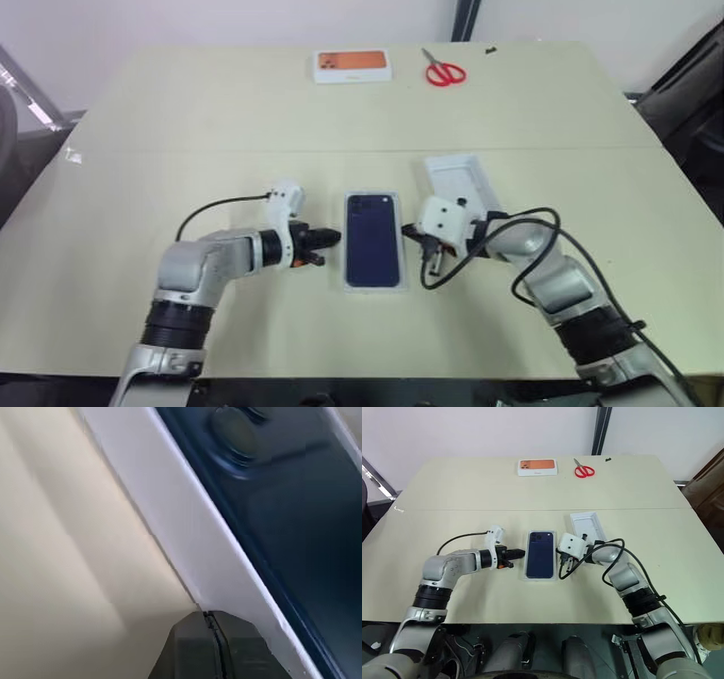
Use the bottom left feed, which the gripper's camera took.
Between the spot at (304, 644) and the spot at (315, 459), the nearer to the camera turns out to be the spot at (304, 644).
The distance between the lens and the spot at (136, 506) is 10.9 cm.
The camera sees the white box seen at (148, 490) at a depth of 10.1 cm.
